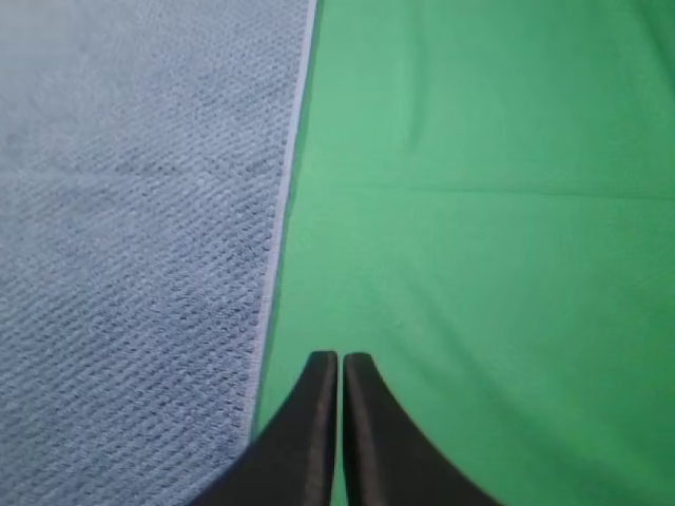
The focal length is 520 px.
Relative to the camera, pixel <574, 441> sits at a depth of 304 mm.
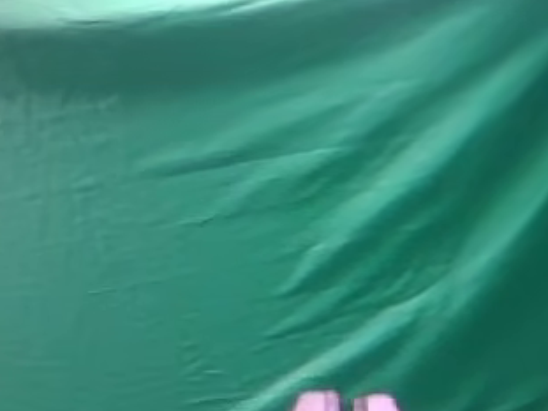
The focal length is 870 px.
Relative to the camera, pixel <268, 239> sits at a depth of 758 mm.
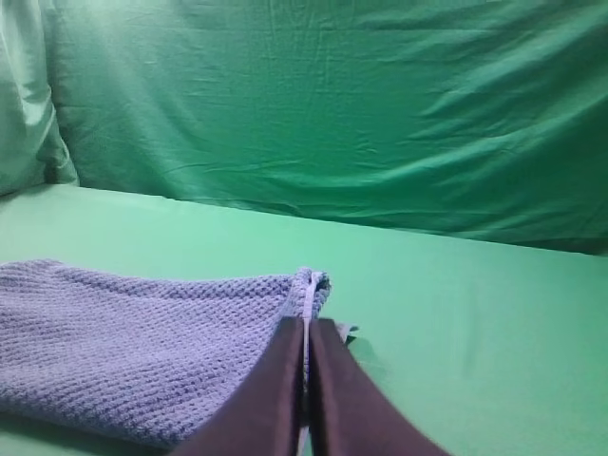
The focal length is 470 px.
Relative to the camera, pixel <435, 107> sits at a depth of 696 mm.
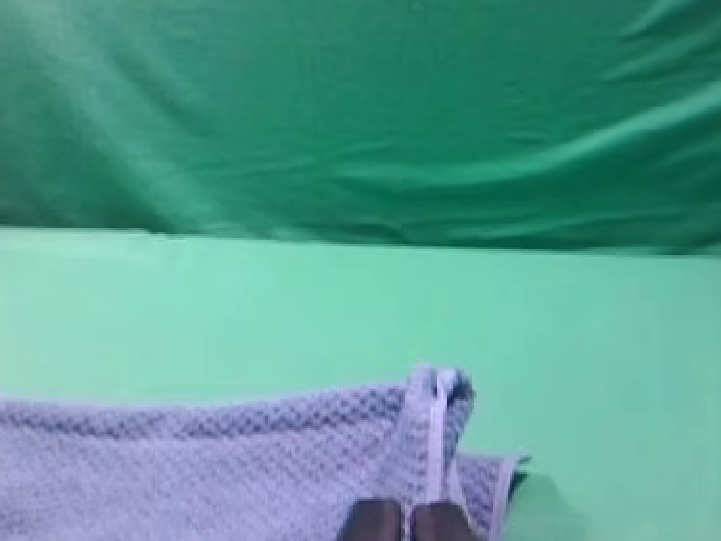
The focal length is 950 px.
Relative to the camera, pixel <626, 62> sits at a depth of 741 mm.
